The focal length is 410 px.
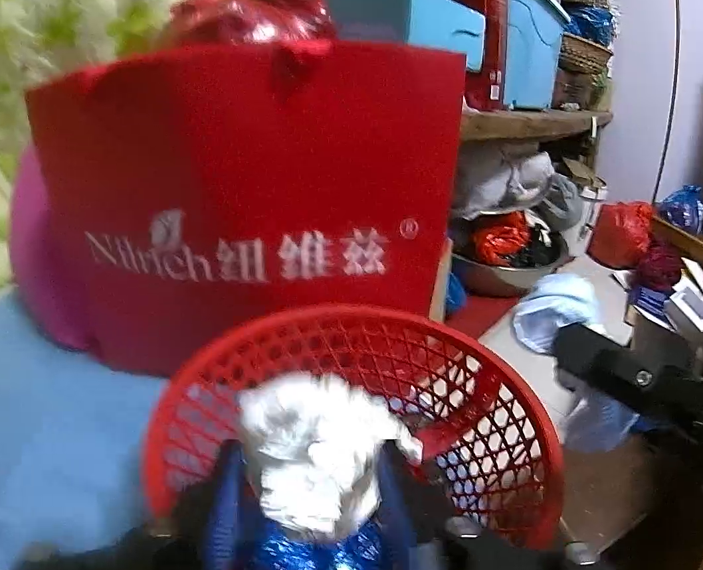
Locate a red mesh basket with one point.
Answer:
(341, 314)

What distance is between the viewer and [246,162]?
0.220 m

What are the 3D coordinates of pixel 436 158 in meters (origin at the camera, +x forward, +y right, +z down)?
(0.242, 0.054, -0.080)

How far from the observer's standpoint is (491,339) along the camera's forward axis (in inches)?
44.43

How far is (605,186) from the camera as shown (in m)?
1.469

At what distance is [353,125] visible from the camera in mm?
219

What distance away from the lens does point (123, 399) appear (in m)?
0.363

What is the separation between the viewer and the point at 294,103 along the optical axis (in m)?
0.204

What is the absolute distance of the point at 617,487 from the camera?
531 mm

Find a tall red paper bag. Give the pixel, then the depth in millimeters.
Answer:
(241, 190), 230 millimeters

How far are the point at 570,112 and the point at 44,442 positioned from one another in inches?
61.97

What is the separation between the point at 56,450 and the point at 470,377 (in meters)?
0.387

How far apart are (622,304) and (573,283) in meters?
1.577

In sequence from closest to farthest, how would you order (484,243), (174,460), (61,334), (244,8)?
1. (174,460)
2. (244,8)
3. (61,334)
4. (484,243)

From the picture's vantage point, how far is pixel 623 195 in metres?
1.750

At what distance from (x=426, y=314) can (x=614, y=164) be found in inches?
79.83

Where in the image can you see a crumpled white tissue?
(314,448)

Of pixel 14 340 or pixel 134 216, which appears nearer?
pixel 134 216

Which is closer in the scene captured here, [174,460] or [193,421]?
[174,460]

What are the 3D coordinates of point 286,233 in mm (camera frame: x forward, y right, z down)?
(254, -40, -33)
